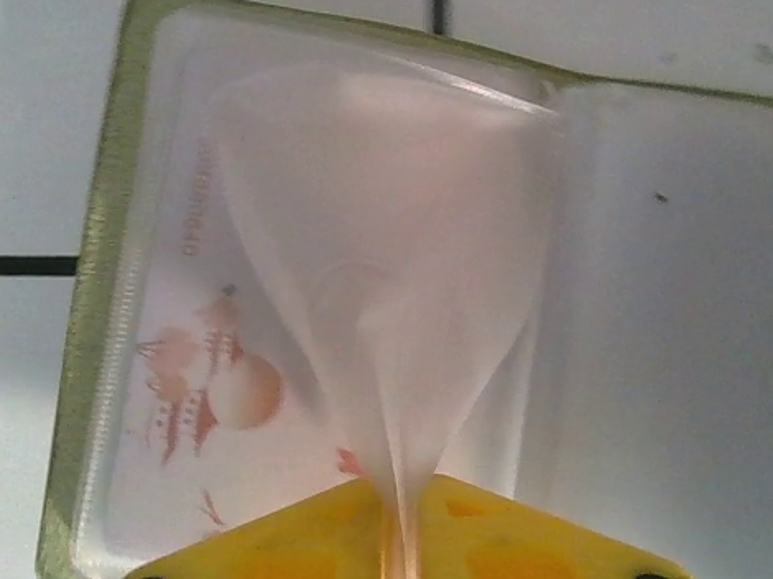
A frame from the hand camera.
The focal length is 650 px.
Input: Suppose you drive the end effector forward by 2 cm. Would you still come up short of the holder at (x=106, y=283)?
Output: Yes.
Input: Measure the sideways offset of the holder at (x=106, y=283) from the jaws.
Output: Left by 5.4 cm.
